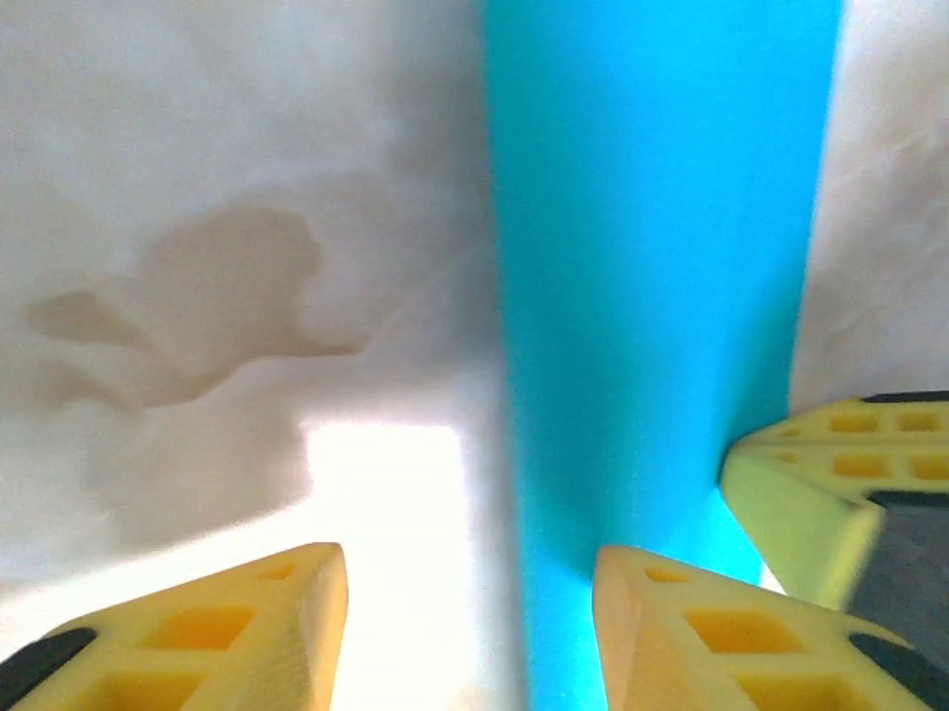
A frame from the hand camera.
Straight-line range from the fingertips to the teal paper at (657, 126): 84 mm.
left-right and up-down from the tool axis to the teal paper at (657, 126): Right: 33 mm / up: 64 mm.
